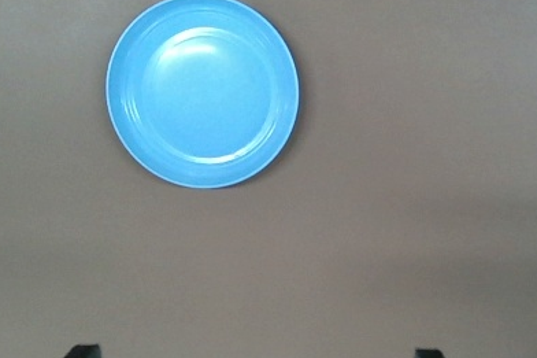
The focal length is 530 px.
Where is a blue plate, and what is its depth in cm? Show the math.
Location: (202, 80)
Endpoints: (107, 90), (297, 90)
Apparent size = 297 - 107 = 190 px
Physical size: about 19.7 cm
Depth = focal length * physical size / apparent size = 530 * 19.7 / 190 = 55.0 cm
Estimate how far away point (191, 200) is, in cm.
58.6
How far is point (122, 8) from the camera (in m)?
0.55
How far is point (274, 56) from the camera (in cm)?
54.9
